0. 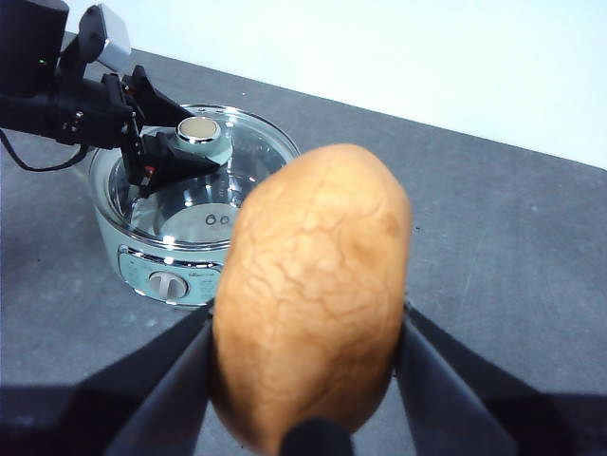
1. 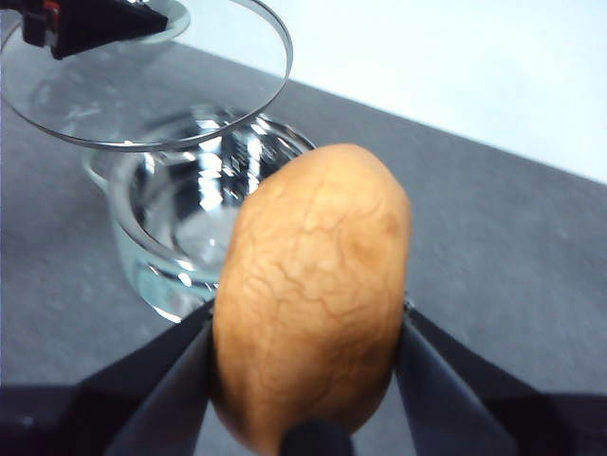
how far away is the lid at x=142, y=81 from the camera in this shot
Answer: 762 mm
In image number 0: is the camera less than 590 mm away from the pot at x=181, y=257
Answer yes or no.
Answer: yes
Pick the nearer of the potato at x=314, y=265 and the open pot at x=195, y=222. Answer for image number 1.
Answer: the potato
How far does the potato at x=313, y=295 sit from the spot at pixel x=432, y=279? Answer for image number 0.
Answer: 531 mm
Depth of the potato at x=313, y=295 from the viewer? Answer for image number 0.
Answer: 94 mm
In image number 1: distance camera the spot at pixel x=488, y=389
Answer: 83 mm
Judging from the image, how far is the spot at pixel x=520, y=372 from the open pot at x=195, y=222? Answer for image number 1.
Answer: 449 mm
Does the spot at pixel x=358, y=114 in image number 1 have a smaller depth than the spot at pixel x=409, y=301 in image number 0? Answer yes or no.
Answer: no
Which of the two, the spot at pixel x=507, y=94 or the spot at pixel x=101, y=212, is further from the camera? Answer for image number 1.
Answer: the spot at pixel x=507, y=94
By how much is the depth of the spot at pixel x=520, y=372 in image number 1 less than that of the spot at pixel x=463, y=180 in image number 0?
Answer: 220 mm
